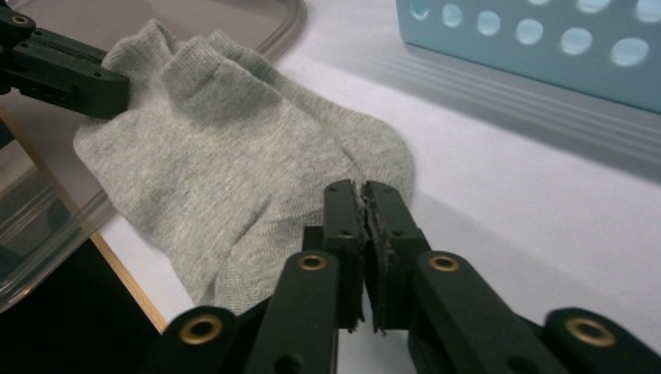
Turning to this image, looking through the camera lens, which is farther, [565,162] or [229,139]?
[229,139]

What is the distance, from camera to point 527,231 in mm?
105

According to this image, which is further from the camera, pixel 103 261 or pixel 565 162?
pixel 103 261

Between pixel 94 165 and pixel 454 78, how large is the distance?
0.159m

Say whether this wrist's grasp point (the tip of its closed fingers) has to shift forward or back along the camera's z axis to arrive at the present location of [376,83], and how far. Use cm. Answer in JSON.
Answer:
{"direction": "forward", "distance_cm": 4.3}

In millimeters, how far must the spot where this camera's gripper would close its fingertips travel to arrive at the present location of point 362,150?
22

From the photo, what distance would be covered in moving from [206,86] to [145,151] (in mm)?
39

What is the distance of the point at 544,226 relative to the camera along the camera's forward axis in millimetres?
104

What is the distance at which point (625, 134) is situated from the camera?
4.47 inches

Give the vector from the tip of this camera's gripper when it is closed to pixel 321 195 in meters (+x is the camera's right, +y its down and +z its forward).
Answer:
(-0.011, -0.004, -0.004)

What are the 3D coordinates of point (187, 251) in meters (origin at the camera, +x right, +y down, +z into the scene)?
(-0.048, 0.022, 0.114)

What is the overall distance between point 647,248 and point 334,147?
0.096 meters

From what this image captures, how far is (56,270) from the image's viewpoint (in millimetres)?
144

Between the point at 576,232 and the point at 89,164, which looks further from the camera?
the point at 89,164

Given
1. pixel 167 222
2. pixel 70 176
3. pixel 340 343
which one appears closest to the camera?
pixel 340 343

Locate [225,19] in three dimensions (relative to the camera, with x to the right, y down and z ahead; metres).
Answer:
(-0.067, -0.108, 0.217)

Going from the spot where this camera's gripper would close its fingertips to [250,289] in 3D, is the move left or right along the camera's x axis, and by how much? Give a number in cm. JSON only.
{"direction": "left", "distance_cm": 3.3}

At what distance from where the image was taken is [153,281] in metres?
0.128

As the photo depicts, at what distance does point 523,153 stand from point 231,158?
107 millimetres

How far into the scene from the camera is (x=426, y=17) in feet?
0.468

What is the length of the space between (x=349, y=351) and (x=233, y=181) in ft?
0.229

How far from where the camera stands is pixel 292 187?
11.2 cm

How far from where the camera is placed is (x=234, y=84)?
0.129 meters

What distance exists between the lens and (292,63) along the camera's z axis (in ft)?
0.585

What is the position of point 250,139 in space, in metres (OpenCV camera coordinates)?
(-0.031, -0.019, 0.134)

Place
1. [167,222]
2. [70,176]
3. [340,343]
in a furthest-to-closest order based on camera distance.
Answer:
[70,176]
[167,222]
[340,343]

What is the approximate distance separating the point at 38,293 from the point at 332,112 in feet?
0.472
